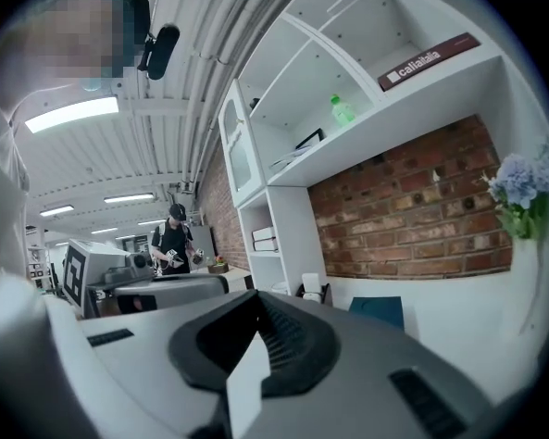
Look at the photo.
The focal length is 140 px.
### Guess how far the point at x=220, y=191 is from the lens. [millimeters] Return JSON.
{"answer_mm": 1882}

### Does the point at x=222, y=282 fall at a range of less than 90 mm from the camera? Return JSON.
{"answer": false}

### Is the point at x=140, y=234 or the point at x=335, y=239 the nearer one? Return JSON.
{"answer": "point at x=335, y=239"}

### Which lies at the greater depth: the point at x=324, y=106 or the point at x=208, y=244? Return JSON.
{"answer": "point at x=208, y=244"}

